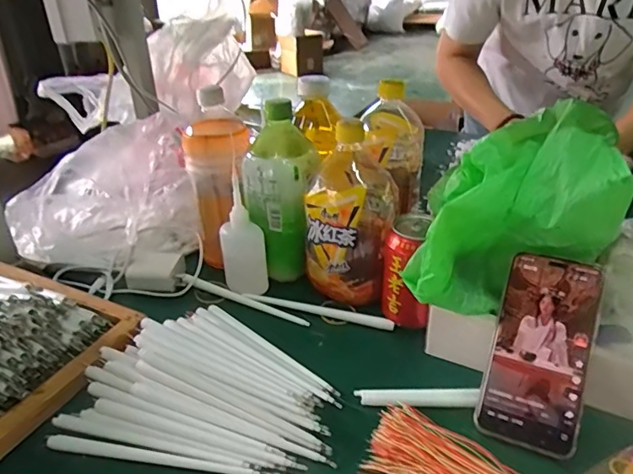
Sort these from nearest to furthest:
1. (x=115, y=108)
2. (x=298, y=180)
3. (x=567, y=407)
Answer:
1. (x=567, y=407)
2. (x=298, y=180)
3. (x=115, y=108)

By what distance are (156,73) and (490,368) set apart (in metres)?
0.752

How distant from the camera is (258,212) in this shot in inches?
23.24

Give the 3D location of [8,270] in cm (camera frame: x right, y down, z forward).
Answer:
(-38.9, 4.2, 63.8)

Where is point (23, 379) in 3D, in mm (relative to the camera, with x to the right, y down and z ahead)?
(-273, 133, 471)

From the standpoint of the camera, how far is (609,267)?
17.91 inches

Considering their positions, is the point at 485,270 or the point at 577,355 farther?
the point at 485,270

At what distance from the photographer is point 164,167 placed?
2.523 feet

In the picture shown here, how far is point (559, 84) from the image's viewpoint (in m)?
0.983

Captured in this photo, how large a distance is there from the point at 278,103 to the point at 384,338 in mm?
283

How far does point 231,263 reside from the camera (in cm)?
63.1

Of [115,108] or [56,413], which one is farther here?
[115,108]

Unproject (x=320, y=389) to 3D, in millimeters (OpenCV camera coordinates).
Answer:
(4, 144, 477)

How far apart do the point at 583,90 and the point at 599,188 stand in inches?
30.13

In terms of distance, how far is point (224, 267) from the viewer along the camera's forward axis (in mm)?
628

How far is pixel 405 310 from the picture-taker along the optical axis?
54.5 centimetres

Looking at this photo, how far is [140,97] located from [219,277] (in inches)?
16.25

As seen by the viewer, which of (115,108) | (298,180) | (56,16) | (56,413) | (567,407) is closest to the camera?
(567,407)

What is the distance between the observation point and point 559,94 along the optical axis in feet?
3.333

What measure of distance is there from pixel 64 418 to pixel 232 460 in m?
0.164

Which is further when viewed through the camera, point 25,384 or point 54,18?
point 54,18

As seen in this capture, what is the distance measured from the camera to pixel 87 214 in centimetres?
68.8

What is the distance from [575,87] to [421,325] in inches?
28.01
